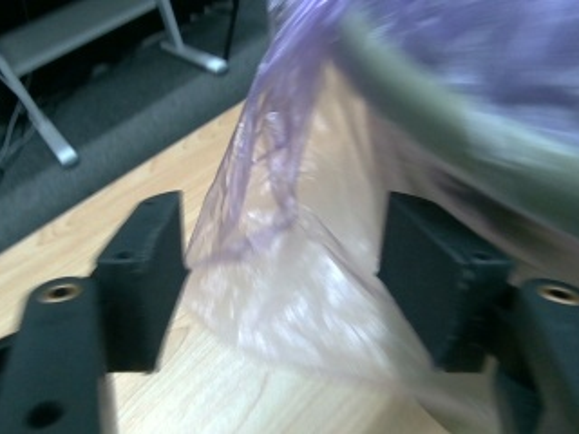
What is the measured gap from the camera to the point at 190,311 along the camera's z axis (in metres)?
0.27

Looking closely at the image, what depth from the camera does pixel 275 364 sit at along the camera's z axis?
0.791ft

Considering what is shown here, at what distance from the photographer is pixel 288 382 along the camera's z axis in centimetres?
23.4

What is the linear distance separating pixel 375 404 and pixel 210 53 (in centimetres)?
187.8

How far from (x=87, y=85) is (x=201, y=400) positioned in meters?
1.97

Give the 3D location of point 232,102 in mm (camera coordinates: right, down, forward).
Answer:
(-234, -466, 1577)

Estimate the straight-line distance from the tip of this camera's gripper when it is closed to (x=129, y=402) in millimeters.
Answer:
188

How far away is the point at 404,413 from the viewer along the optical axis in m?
0.22

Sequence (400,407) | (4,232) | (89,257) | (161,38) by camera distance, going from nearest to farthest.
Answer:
(400,407), (89,257), (4,232), (161,38)

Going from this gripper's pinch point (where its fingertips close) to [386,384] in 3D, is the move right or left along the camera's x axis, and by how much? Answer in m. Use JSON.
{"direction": "right", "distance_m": 0.055}

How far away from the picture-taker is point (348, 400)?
225 mm

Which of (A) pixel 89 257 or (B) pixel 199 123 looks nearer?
(A) pixel 89 257

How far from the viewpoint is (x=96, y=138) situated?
152.4 cm

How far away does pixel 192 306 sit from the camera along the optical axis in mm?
270

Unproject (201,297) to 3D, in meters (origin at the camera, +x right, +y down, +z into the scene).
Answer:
(-0.062, 0.056, 0.269)

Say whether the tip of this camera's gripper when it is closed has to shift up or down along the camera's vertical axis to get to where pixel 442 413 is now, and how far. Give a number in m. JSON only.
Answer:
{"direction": "down", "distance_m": 0.095}

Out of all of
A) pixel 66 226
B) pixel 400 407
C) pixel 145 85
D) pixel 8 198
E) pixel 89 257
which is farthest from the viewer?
pixel 145 85

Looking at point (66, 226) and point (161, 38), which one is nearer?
point (66, 226)

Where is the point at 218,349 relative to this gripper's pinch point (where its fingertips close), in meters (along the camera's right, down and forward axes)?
(-0.045, 0.079, 0.137)

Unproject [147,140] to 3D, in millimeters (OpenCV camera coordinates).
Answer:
(-554, -299, 1481)

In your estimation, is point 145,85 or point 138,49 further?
point 138,49

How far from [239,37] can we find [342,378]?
199.2 centimetres

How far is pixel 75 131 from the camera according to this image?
1.57 meters

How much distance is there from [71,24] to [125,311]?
1891mm

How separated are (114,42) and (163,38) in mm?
245

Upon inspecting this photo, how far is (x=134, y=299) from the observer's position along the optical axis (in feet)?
0.23

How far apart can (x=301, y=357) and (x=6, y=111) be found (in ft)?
6.30
